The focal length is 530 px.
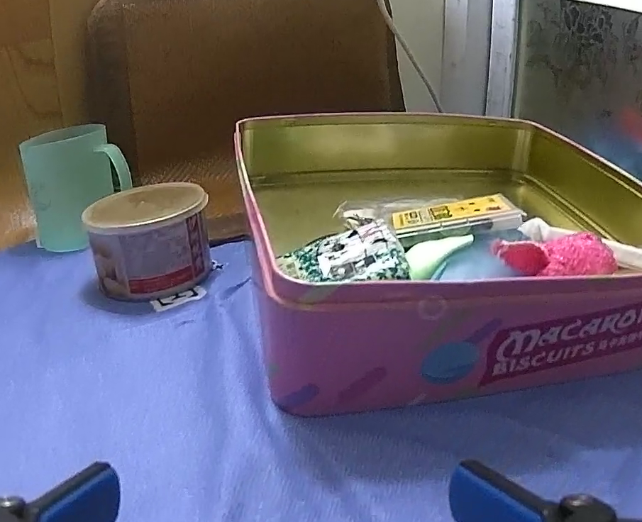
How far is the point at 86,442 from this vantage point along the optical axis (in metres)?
0.211

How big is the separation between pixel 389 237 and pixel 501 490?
0.188 meters

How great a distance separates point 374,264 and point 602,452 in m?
0.146

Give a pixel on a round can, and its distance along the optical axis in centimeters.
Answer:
(148, 240), 30.7 centimeters

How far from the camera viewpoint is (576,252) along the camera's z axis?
0.260 metres

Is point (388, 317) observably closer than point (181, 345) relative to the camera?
Yes

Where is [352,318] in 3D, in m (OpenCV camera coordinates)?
(0.012, 0.022, 0.209)

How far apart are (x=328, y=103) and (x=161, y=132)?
0.191m

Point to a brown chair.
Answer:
(244, 63)

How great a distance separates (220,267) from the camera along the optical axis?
35.7 cm

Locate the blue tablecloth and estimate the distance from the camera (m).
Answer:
(67, 396), 0.238 m

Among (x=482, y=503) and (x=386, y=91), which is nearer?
(x=482, y=503)

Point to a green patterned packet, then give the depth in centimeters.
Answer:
(343, 258), 27.6 centimeters

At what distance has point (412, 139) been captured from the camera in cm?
49.9

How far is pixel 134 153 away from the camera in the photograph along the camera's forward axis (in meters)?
0.491

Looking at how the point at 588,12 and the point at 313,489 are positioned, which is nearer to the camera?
the point at 313,489

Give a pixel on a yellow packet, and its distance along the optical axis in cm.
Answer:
(457, 212), 33.4 cm

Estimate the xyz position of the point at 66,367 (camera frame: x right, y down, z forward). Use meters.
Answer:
(-0.137, 0.054, 0.258)

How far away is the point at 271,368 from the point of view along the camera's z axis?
232mm

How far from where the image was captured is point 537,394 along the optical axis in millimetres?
247

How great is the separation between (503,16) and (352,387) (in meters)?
0.601

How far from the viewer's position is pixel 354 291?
0.667 ft
